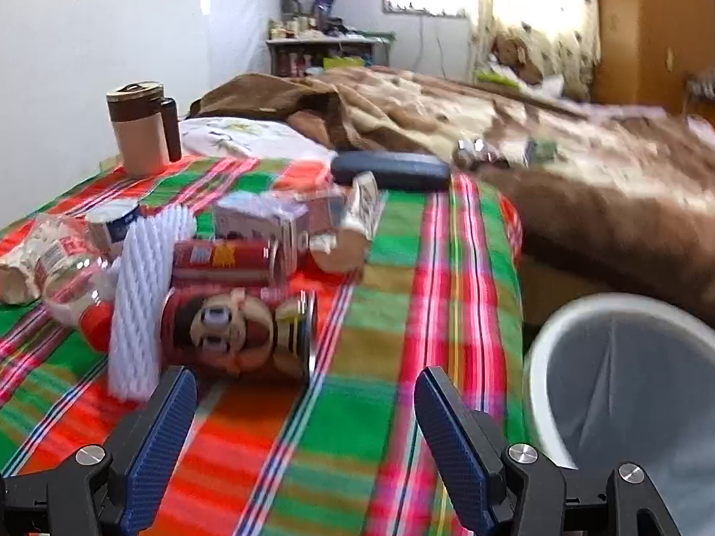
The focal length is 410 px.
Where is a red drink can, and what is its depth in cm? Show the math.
Location: (250, 334)
Edge pixels: (236, 376), (240, 288)
Size in pixels = √((240 - 236)² + (376 - 288)²) = 88 px
Actual size ≈ 4.8 cm
Distance from the camera = focal length · actual size / size in pixels = 410 · 4.8 / 88 = 22.4 cm
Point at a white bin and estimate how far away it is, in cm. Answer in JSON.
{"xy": [626, 375], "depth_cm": 26.4}
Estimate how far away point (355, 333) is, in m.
0.257
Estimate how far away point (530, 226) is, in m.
0.579
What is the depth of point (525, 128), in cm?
104.0
